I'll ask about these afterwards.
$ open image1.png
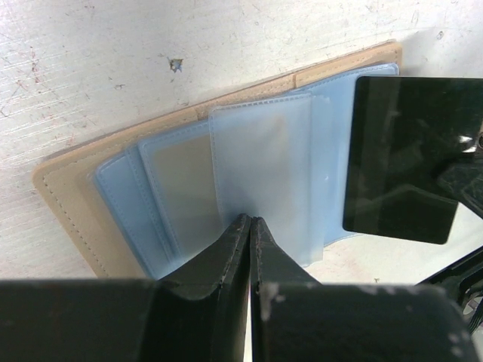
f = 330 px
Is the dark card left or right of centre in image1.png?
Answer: right
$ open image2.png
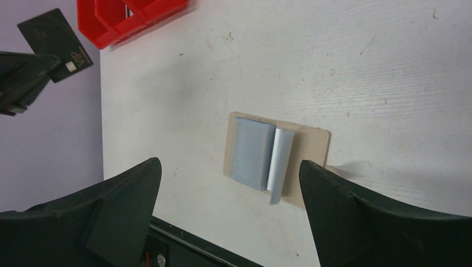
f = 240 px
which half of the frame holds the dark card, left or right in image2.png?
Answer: left
